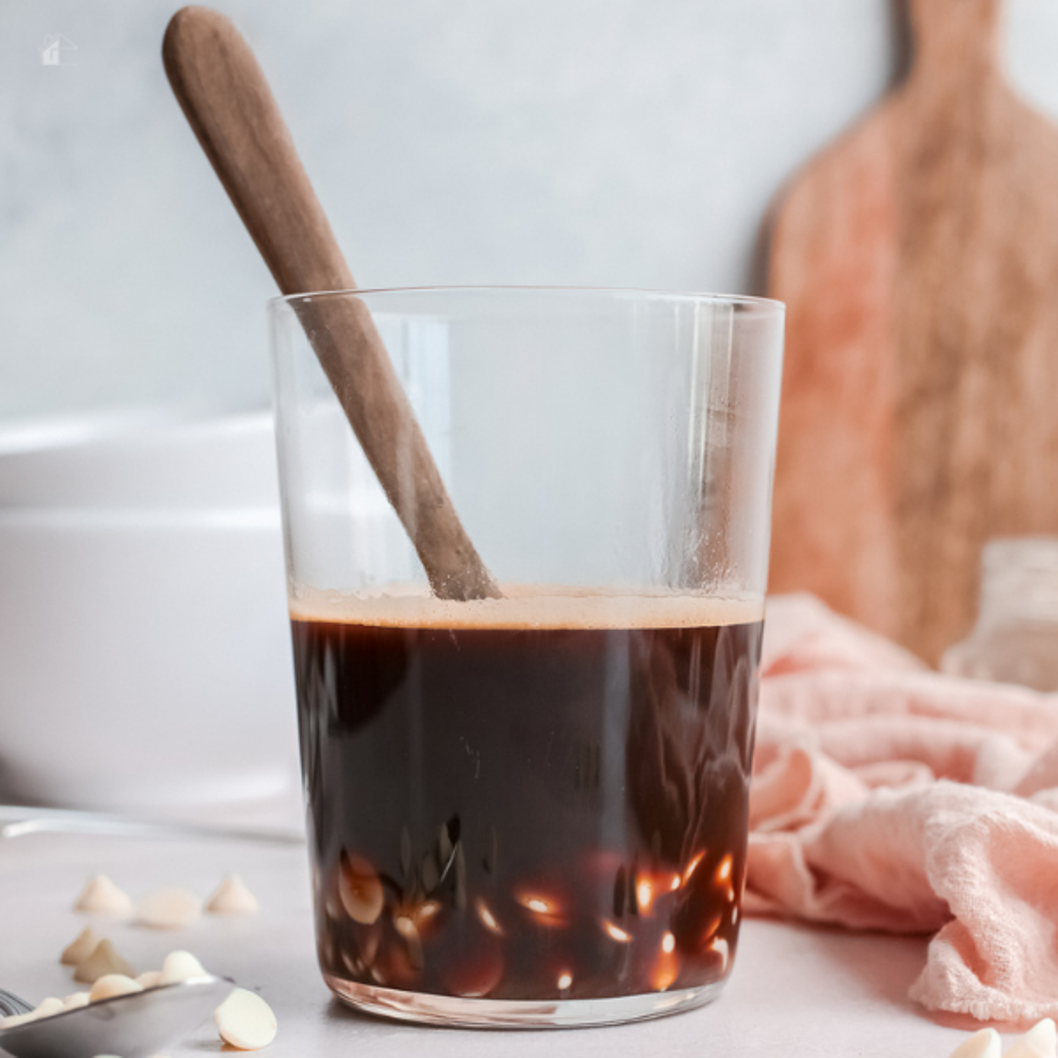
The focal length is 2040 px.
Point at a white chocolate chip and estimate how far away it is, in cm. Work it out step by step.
Pixel: (170, 908)
Edge pixels: (136, 914), (201, 905)
Size in the image = √((201 − 136)² + (914 − 905)²) = 66 px
Real size ≈ 1.3 cm
Depth = focal length × real size / size in the image = 2040 × 1.3 / 66 = 40.2 cm
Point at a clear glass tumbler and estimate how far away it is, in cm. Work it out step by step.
Pixel: (552, 685)
Edge pixels: (510, 1023), (558, 293)
Size in the image = √((558 − 510)² + (1023 − 293)²) = 732 px
Real size ≈ 11.7 cm
Depth = focal length × real size / size in the image = 2040 × 11.7 / 732 = 32.6 cm
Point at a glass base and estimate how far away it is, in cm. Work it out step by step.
Pixel: (517, 1009)
Edge pixels: (330, 988), (707, 1002)
Size in the image = √((707 − 330)² + (1002 − 988)²) = 377 px
Real size ≈ 6.0 cm
Depth = focal length × real size / size in the image = 2040 × 6.0 / 377 = 32.5 cm
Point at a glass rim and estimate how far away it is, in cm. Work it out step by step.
Pixel: (519, 288)
Edge pixels: (268, 298), (783, 305)
Size in the image = √((783 − 268)² + (305 − 298)²) = 515 px
Real size ≈ 8.5 cm
Depth = focal length × real size / size in the image = 2040 × 8.5 / 515 = 33.7 cm
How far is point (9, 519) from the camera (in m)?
0.464
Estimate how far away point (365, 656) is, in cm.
32.8
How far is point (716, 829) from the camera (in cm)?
33.9
